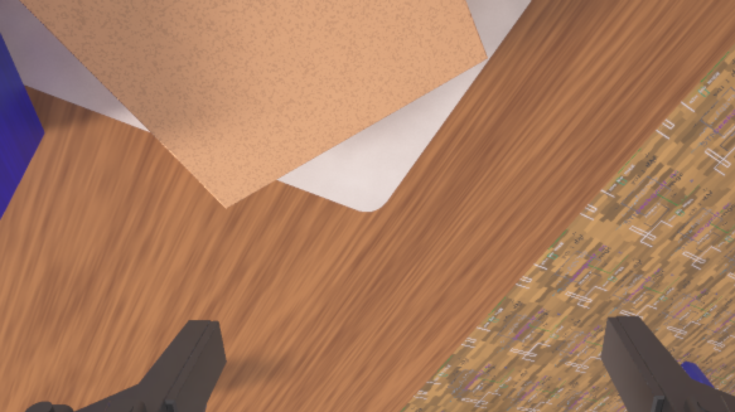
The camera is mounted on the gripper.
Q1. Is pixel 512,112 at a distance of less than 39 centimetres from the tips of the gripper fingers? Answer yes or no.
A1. Yes.

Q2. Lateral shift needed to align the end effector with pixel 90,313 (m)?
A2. Best guess: 0.220 metres to the left.

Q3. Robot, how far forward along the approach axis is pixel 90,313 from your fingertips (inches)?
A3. It's 7.9 inches.

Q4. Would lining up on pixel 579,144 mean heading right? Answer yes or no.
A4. Yes.

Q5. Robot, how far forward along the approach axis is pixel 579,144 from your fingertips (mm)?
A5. About 266 millimetres.

